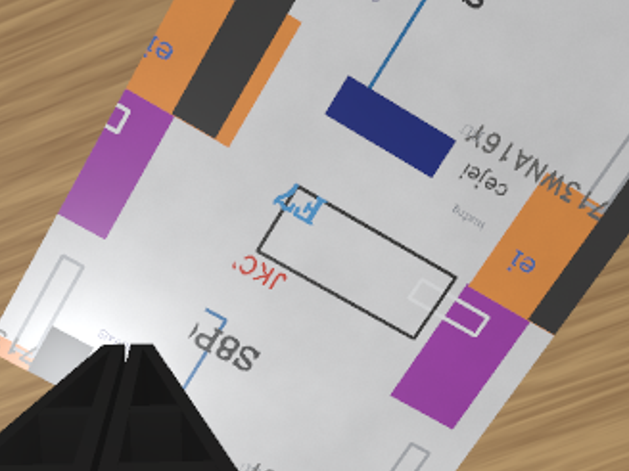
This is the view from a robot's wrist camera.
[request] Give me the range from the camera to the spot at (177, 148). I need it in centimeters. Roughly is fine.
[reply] 31 centimeters.
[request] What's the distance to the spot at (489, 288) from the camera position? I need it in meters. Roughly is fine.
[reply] 0.35 meters.
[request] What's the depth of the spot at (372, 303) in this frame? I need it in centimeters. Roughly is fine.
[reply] 34 centimeters.
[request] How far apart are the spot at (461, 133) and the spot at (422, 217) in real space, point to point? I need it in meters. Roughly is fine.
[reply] 0.04 meters.
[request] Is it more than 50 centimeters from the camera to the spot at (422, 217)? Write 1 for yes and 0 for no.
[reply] 0
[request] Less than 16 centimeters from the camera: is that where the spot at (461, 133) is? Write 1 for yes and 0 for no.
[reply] 0
